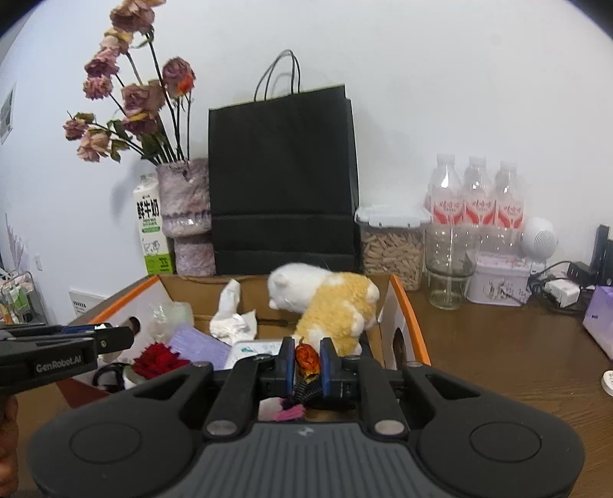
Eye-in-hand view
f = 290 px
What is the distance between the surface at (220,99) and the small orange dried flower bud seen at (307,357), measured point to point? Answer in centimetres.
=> about 59.7 centimetres
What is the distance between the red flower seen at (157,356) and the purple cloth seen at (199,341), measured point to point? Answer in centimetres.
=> about 6.6 centimetres
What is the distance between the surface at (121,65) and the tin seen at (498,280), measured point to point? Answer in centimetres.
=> about 103.3 centimetres
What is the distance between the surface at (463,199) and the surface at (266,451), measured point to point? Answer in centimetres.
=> about 49.3 centimetres
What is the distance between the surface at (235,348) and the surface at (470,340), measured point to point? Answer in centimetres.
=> about 27.4 centimetres
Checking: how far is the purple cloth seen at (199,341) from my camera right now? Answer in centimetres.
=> about 30.0 centimetres
